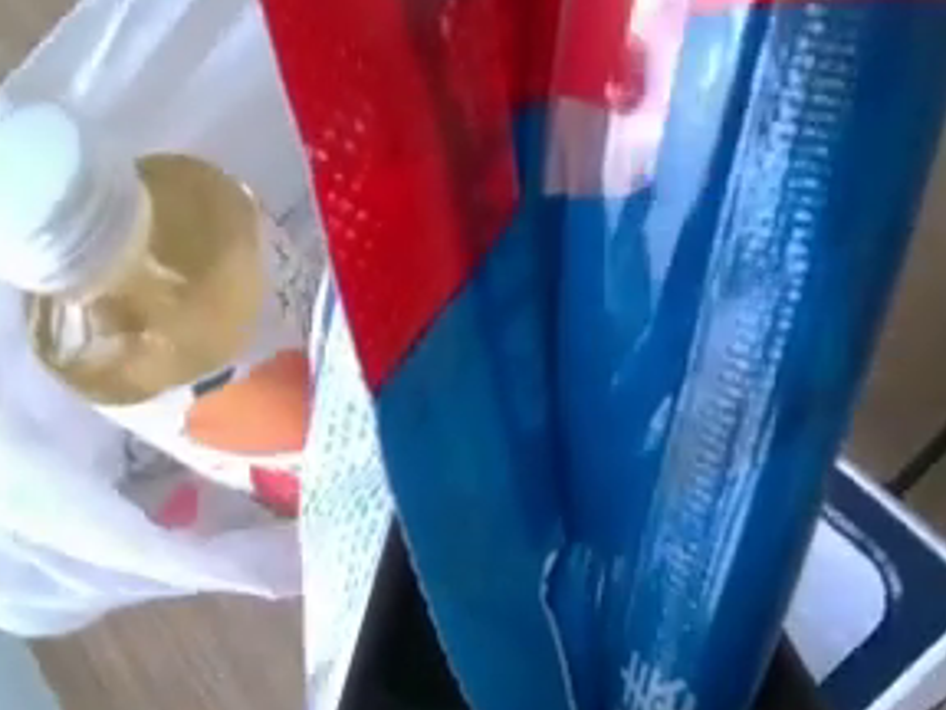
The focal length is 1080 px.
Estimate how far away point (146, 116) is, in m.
0.406
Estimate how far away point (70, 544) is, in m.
0.332
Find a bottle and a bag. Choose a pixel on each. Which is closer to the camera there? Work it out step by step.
Bottle: at (165, 284), depth: about 24.9 cm
Bag: at (73, 527), depth: about 33.2 cm
Depths: 24.9 < 33.2
Closer: bottle
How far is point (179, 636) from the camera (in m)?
0.393
